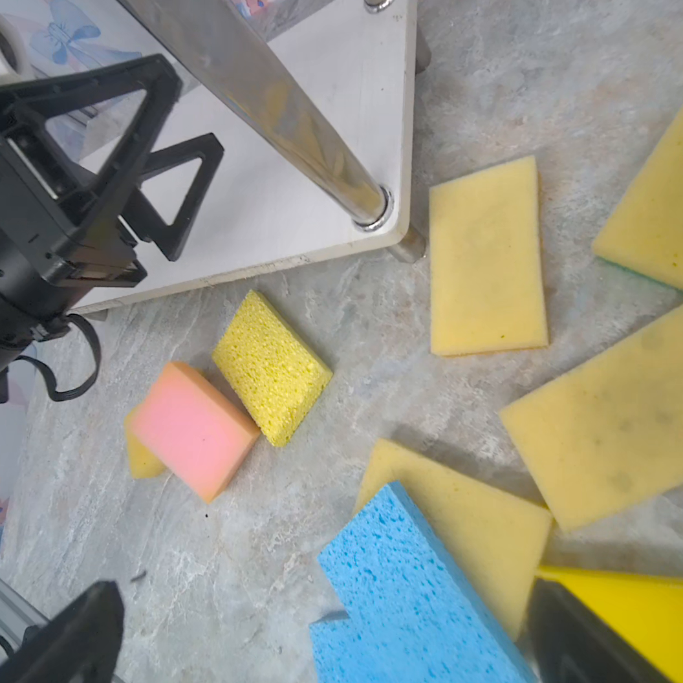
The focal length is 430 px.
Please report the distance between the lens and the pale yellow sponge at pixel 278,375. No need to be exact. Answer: 37 cm
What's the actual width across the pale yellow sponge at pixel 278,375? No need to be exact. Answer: 8 cm
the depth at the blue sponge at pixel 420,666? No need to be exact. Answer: 25 cm
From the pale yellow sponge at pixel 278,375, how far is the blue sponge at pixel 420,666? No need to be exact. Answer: 22 cm
